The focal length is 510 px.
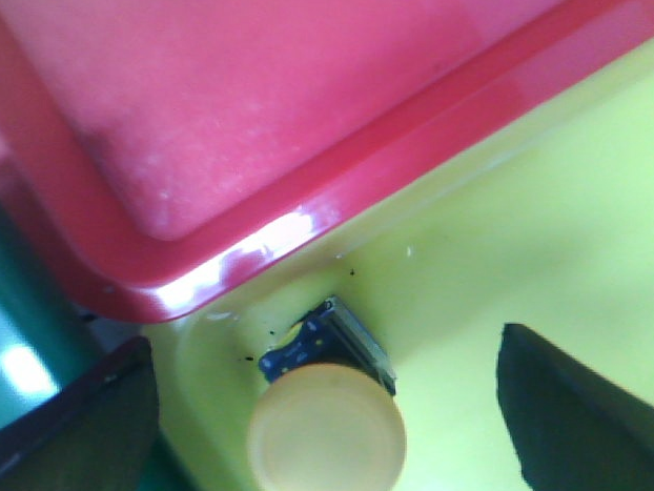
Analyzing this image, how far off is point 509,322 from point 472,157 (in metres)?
0.063

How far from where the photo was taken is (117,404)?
9.6cm

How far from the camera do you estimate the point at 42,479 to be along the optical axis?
0.072m

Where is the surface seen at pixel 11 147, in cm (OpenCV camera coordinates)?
(-9.8, -3.0, 16.0)

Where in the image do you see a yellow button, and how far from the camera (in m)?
(327,426), 0.121 m

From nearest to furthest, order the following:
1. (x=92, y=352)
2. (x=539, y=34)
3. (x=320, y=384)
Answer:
(x=320, y=384)
(x=92, y=352)
(x=539, y=34)

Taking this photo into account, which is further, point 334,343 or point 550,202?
point 550,202

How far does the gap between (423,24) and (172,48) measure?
89mm

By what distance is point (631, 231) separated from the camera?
0.187m

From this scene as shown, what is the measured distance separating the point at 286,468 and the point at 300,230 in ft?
0.223

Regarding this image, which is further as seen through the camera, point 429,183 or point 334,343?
point 429,183

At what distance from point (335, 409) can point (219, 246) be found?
0.066 meters

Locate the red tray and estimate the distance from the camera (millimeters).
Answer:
(252,107), 183 millimeters

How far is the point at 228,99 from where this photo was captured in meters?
0.184

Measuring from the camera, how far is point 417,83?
181mm

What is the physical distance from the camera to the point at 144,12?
7.14 inches

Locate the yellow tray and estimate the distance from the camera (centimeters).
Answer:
(535, 254), 18.9 centimeters

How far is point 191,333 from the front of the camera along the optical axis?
17.7 centimetres

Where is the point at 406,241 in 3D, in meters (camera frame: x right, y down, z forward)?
(0.029, -0.002, 0.189)

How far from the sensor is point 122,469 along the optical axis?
98mm
